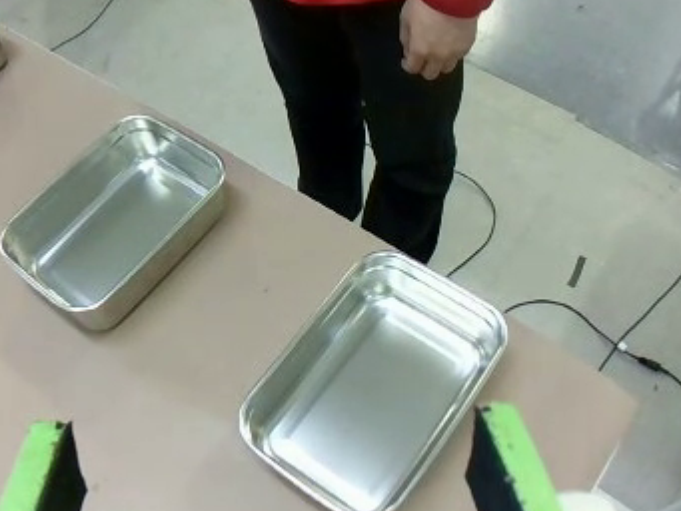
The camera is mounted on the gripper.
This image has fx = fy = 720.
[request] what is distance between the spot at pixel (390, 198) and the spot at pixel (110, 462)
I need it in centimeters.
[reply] 87.1
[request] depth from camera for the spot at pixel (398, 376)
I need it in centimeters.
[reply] 55.5
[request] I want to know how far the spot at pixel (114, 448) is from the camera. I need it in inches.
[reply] 20.4
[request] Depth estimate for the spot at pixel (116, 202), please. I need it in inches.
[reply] 25.2
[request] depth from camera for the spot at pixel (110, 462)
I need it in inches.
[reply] 20.1
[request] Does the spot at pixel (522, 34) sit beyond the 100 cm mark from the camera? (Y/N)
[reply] Y
